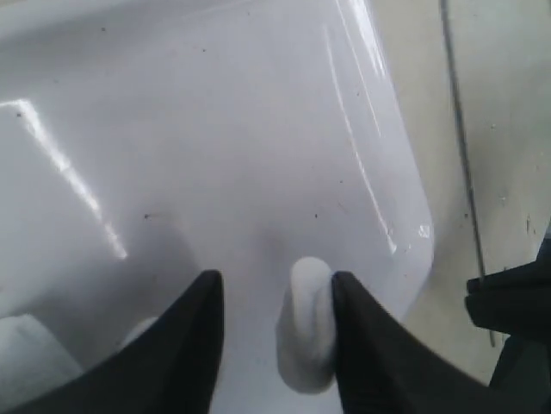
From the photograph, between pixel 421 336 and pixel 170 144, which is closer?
pixel 170 144

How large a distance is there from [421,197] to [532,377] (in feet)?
0.863

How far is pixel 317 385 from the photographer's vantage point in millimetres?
106

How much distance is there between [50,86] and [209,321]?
74 millimetres

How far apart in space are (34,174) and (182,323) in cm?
5.7

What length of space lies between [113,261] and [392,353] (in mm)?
82

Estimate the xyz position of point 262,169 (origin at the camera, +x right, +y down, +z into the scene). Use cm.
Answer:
(-0.5, -0.7, 16.8)

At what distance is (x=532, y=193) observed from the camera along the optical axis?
1.596 ft

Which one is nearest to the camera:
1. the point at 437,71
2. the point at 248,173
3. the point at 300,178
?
the point at 248,173

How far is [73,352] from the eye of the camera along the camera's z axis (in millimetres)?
114

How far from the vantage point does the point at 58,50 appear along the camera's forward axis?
113 mm

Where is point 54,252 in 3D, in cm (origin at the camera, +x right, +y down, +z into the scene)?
(-5.7, 1.7, 11.2)

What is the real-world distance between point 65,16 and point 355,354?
0.359ft

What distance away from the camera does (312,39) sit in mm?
196

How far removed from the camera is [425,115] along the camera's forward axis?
287mm

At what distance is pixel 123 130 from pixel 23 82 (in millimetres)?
28

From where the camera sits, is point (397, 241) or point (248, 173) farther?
point (397, 241)

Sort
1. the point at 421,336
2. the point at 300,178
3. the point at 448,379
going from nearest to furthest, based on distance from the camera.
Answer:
the point at 448,379 < the point at 300,178 < the point at 421,336

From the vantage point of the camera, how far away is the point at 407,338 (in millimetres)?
83

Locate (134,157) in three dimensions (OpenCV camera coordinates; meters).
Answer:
(-0.042, -0.009, 0.129)

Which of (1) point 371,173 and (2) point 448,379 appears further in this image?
(1) point 371,173

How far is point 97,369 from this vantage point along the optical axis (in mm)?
71

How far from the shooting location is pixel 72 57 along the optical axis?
116 mm
